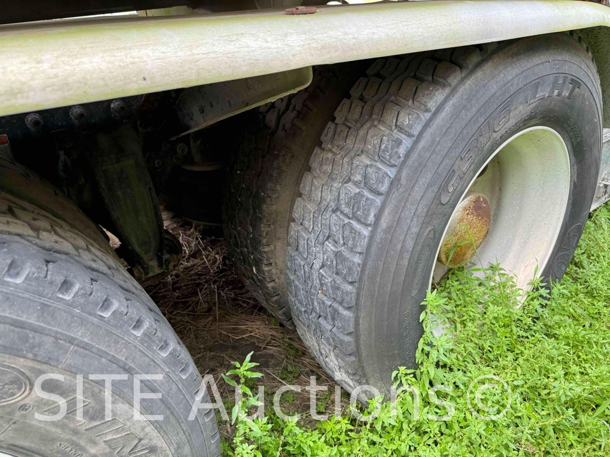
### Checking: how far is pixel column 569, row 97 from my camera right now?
5.0ft

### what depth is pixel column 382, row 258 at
4.3ft

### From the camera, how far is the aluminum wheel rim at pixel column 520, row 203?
5.9ft

